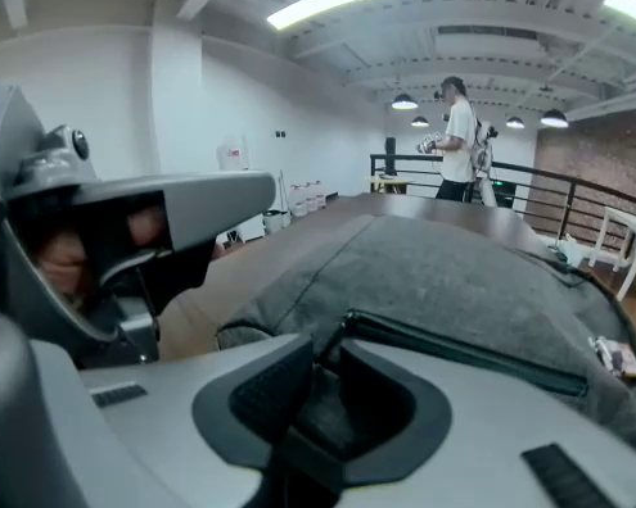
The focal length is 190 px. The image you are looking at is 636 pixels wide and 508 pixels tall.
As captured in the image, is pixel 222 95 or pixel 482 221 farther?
pixel 222 95

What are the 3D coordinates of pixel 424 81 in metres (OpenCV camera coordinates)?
(2.543, -4.159, 3.262)

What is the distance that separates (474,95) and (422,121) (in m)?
1.620

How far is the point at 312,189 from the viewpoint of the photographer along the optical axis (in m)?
3.328

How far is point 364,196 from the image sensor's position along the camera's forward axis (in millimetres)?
1019

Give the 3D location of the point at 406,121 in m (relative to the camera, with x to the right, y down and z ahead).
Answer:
(2.466, -3.721, 4.413)

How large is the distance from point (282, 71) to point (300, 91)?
0.473 m

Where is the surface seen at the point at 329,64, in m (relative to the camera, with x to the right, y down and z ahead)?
(0.178, -3.743, 2.846)

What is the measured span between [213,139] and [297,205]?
160.2cm

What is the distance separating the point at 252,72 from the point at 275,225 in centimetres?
219.0

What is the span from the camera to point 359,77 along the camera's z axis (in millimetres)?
3219

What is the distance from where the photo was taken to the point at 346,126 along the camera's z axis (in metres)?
3.787

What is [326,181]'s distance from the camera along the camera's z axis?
3795 mm

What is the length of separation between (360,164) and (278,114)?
272.3 centimetres

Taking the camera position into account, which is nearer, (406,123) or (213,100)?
(213,100)

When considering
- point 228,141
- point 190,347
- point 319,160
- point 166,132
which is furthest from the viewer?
point 319,160

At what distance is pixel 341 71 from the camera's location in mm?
3122

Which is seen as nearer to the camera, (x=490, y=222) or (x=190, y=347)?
(x=190, y=347)

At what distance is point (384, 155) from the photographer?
2500mm

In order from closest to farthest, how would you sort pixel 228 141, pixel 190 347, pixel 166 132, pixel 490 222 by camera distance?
1. pixel 190 347
2. pixel 490 222
3. pixel 166 132
4. pixel 228 141

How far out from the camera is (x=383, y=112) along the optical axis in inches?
183.07

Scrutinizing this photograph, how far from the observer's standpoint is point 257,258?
1.544 feet

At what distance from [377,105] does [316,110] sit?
281.4cm
